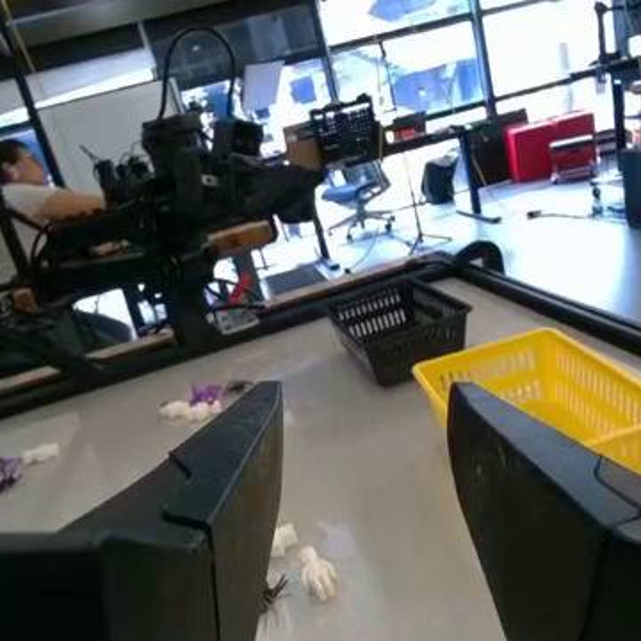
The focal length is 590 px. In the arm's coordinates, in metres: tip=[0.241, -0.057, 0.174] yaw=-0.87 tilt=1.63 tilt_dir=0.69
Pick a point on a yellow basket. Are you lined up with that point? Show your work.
Yellow basket: at (538, 371)
Going straight down, the gripper lands: below the picture
Gap right in the picture ~ 0.119 m
Gap up in the picture ~ 0.310 m
Picture right, in the arm's axes = (cos(yaw), sin(yaw)) = (cos(-0.87), sin(-0.87)) = (0.645, -0.764)
Picture up, in the arm's axes = (-sin(yaw), cos(yaw)) = (0.764, 0.645)
Move = gap right * picture right + gap up * picture up = 0.119 * (0.645, -0.764) + 0.310 * (0.764, 0.645) = (0.314, 0.109) m
New position = tip + move = (0.241, -0.057) + (0.314, 0.109) = (0.555, 0.052) m
Distance to move = sqrt(0.314**2 + 0.109**2) = 0.332 m
Lined up (within 0.02 m)? 0.332 >= 0.02, so no
